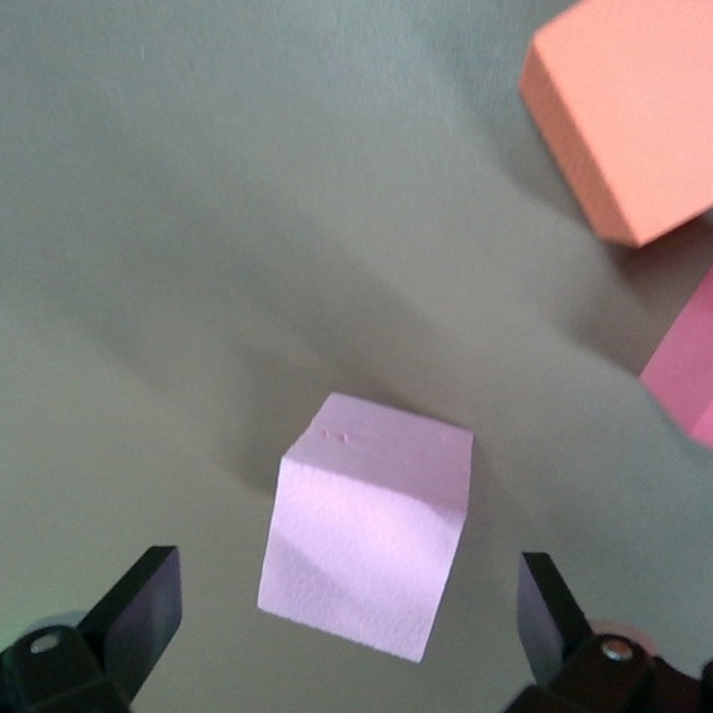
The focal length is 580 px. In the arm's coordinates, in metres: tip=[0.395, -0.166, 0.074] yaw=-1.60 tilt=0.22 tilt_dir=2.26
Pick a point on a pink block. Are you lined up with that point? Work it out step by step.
Pink block: at (370, 542)
Spot straight below the gripper: (362, 547)
Error right in the picture ≈ 0.002 m
Error up in the picture ≈ 0.002 m
Picture right, in the arm's axes = (cos(yaw), sin(yaw)) = (cos(-1.60), sin(-1.60)) = (-0.029, -1.000)
Picture up, in the arm's axes = (-sin(yaw), cos(yaw)) = (1.000, -0.029)
Move = error right · picture right + error up · picture up = 0.002 · (-0.029, -1.000) + 0.002 · (1.000, -0.029) = (0.002, -0.002) m
New position = tip + move = (0.395, -0.166) + (0.002, -0.002) = (0.397, -0.168) m
Distance to move = √(0.002² + (-0.002)²) = 0.003 m
Lined up (within 0.02 m)? 0.003 < 0.02, so yes
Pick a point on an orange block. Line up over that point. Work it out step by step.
Orange block: at (694, 104)
Spot straight below the gripper: (362, 547)
Error right in the picture ≈ 0.085 m
Error up in the picture ≈ 0.127 m
Picture right, in the arm's axes = (cos(yaw), sin(yaw)) = (cos(-1.60), sin(-1.60)) = (-0.029, -1.000)
Picture up, in the arm's axes = (-sin(yaw), cos(yaw)) = (1.000, -0.029)
Move = error right · picture right + error up · picture up = 0.085 · (-0.029, -1.000) + 0.127 · (1.000, -0.029) = (0.125, -0.089) m
New position = tip + move = (0.395, -0.166) + (0.125, -0.089) = (0.520, -0.255) m
Distance to move = √(0.125² + (-0.089)²) = 0.153 m
Lined up before the move (within 0.02 m)? 0.153 ≥ 0.02, so no
